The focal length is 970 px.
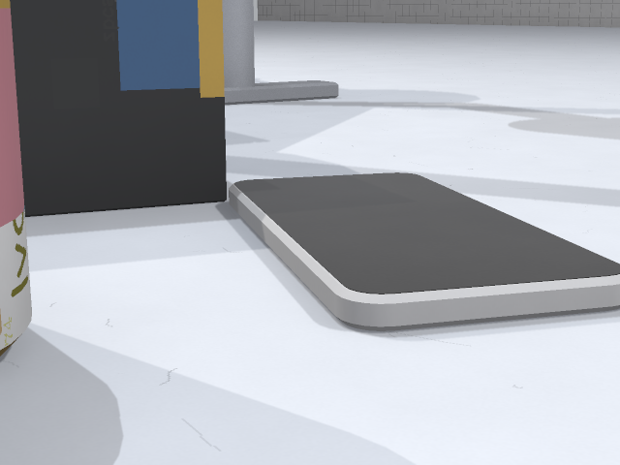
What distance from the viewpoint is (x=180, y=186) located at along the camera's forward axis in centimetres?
33.4

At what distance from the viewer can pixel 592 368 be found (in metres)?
0.183

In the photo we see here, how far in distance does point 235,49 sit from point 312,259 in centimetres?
47.2

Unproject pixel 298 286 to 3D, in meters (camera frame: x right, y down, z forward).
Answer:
(-0.003, 0.013, 0.238)

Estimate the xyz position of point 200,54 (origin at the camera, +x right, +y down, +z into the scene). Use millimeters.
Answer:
(-37, -60, 327)

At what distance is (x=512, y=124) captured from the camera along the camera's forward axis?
565mm

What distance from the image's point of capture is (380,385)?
0.176 metres

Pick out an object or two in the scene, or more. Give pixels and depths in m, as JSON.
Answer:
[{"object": "phone", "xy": [419, 253], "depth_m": 0.236}]

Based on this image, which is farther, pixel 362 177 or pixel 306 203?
pixel 362 177

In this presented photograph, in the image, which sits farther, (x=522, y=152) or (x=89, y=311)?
(x=522, y=152)

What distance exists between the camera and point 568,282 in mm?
213

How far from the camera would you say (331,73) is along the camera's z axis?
3.330 feet

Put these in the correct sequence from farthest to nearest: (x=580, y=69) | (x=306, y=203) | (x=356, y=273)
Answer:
(x=580, y=69)
(x=306, y=203)
(x=356, y=273)

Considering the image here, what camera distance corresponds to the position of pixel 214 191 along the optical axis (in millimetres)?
339

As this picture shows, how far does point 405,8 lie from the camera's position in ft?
13.698

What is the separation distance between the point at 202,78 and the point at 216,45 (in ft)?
0.041

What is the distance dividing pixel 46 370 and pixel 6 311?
0.046 feet

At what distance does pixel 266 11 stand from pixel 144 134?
501.3 centimetres
